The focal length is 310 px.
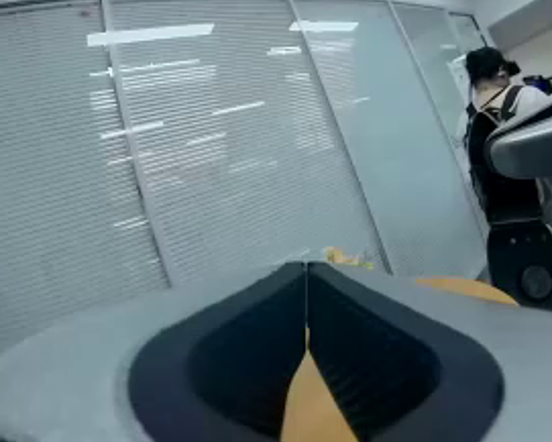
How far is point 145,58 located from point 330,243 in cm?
126.9

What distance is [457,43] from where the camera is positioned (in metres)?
2.42

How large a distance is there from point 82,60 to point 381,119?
66.72 inches

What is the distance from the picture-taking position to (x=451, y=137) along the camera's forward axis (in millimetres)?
2165

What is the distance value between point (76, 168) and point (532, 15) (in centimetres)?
495.8

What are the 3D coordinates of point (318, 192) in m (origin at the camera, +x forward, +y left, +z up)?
(1.580, -0.218, 0.141)

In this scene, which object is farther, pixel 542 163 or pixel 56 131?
pixel 56 131

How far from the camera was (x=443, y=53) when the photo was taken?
225.6cm

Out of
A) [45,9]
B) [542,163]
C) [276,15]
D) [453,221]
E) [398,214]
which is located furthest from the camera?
[453,221]

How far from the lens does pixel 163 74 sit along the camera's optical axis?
4.031 feet

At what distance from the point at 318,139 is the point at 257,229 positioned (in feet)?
1.90

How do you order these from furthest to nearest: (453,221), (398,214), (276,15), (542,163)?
(453,221) → (398,214) → (276,15) → (542,163)

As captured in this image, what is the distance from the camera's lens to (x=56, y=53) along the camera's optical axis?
39.90 inches

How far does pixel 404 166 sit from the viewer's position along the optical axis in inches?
73.74

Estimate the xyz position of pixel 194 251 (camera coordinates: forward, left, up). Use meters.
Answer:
(1.305, 0.333, -0.133)

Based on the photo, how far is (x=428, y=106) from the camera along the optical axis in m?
2.06

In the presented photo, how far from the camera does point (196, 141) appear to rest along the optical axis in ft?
4.28

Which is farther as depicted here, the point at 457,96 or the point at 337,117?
the point at 457,96

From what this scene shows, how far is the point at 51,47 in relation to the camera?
39.44 inches

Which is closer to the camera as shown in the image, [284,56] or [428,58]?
[284,56]

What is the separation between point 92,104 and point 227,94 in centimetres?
60.3

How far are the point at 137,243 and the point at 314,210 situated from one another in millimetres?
829

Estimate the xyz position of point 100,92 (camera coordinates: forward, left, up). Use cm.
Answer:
(111.5, 74.4, 48.4)
